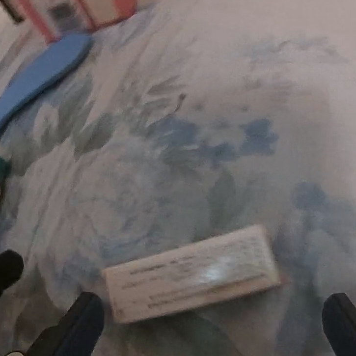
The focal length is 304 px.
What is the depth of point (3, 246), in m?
0.154
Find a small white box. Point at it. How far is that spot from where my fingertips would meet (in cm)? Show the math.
Where the fingertips would meet: at (215, 294), depth ~ 12.9 cm
Small white box: at (195, 278), depth ~ 12.2 cm
Forward = object depth - fingertip depth = 12.2 - 12.9 = -0.7 cm
Right of the fingertips ~ -0.8 cm
Down from the fingertips ~ -0.9 cm
Total distance = sqrt(forward**2 + right**2 + down**2) = sqrt((-0.7)**2 + (-0.8)**2 + (-0.9)**2) = 1.4 cm
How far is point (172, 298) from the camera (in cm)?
12.1
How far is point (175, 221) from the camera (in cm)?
14.3
